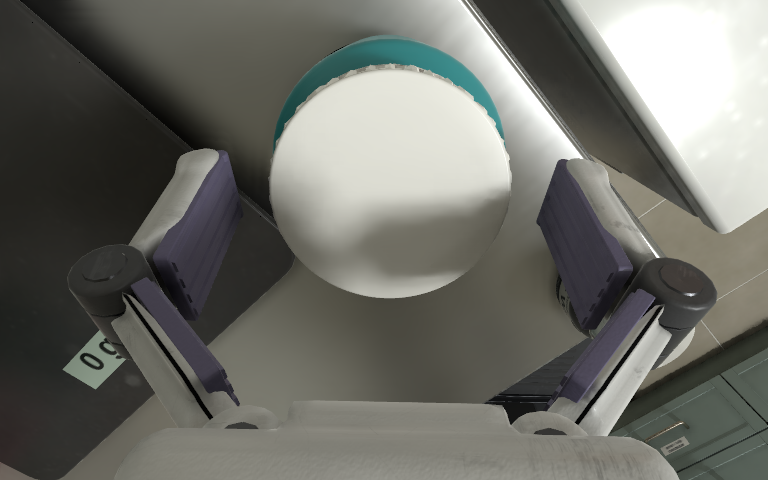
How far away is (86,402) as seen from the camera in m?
0.295

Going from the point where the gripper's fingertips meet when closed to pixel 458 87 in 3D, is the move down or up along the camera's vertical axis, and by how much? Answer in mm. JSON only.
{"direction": "up", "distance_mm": 26}

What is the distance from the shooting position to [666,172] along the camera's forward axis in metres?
0.270

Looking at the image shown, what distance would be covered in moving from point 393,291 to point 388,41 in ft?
0.261

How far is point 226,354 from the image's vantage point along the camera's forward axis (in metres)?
0.307

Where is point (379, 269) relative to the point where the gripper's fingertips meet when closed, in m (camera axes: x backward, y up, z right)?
(-0.002, -0.026, -0.004)

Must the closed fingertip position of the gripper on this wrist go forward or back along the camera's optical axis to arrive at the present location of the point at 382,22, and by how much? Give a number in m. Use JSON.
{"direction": "forward", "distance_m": 0.079}

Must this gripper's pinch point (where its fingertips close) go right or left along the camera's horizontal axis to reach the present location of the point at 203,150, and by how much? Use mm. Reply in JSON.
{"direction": "left", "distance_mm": 54}

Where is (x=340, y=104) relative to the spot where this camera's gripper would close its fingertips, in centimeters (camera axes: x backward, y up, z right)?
(2.0, 1.9, -1.4)

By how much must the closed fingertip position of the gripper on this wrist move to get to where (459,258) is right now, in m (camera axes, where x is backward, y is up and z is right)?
(-0.001, -0.023, 0.021)

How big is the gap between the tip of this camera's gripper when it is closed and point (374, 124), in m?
0.023

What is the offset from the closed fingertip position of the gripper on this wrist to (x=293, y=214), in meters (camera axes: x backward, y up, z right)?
(0.006, -0.009, -0.030)

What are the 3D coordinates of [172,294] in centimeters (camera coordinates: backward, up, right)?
(-10.3, -1.3, -5.1)

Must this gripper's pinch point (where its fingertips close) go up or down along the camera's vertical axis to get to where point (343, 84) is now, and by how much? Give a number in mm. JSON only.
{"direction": "up", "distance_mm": 24}

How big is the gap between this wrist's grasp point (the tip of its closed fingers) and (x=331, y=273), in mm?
34

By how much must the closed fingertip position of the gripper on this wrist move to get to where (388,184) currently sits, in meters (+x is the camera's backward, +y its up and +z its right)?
(0.010, -0.001, -0.001)

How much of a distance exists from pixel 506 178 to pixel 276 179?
0.217 ft

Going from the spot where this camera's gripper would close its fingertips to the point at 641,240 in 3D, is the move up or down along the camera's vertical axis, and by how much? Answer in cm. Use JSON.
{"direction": "down", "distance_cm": 1.7}

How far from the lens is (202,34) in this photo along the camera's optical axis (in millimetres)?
216

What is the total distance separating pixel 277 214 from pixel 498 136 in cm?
6.8
